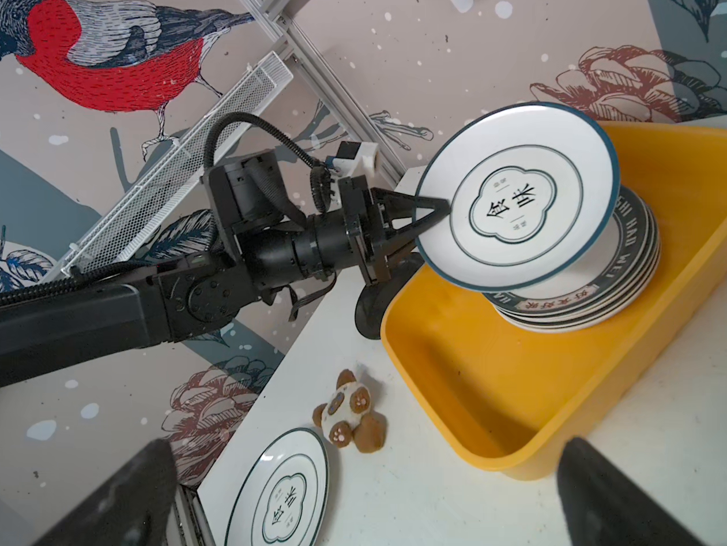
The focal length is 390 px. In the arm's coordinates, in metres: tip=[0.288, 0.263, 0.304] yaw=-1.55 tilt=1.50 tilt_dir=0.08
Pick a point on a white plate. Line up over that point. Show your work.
White plate: at (517, 198)
Going straight down, the gripper lands: below the picture
Gap right in the picture ≈ 0.069 m
Gap up in the picture ≈ 0.273 m
Picture right, in the arm's axes = (cos(yaw), sin(yaw)) = (cos(-1.55), sin(-1.55)) = (0.021, -1.000)
Picture up, in the arm's axes = (-sin(yaw), cos(yaw)) = (1.000, 0.021)
Move = gap right × picture right + gap up × picture up = 0.069 × (0.021, -1.000) + 0.273 × (1.000, 0.021) = (0.274, -0.063) m
Goal = tip + move = (0.288, 0.263) + (0.274, -0.063) = (0.562, 0.200) m
Distance to move = √(0.274² + (-0.063)²) = 0.281 m
Lined up before moving (within 0.02 m)? 0.281 ≥ 0.02, so no
